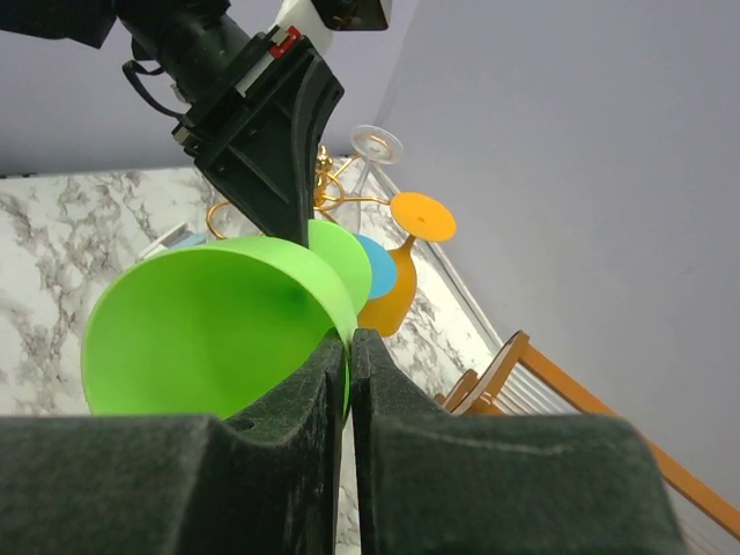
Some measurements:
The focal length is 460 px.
(1) the depth at the point at 232,44 (centimeters)?
Solution: 27.8 cm
(2) If you measured from the camera, would the point at 71,46 or the point at 681,134 be closer?
Solution: the point at 681,134
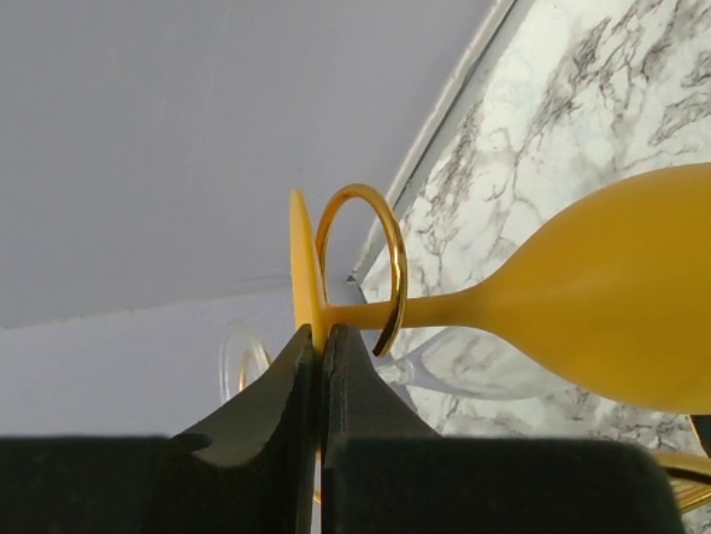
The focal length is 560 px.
(3) the depth at the point at 677,212 (centimeters)?
Solution: 14.9 cm
(4) If you measured from the camera, would the point at 426,20 or the point at 266,242 be closer?
Solution: the point at 426,20
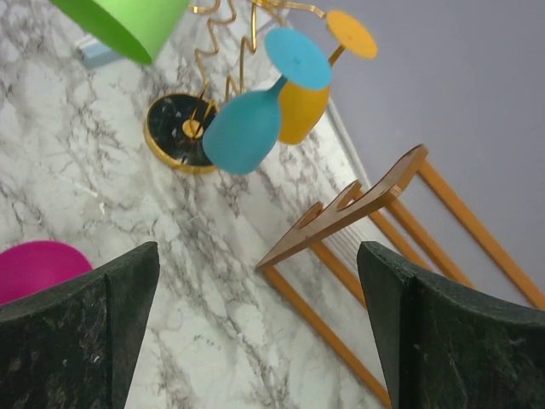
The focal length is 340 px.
(5) the depth at the point at 194,292 (centimeters)?
Solution: 49.5 cm
(6) If you measured from the camera, would the point at 273,288 or the point at 438,357 be closer?
Solution: the point at 438,357
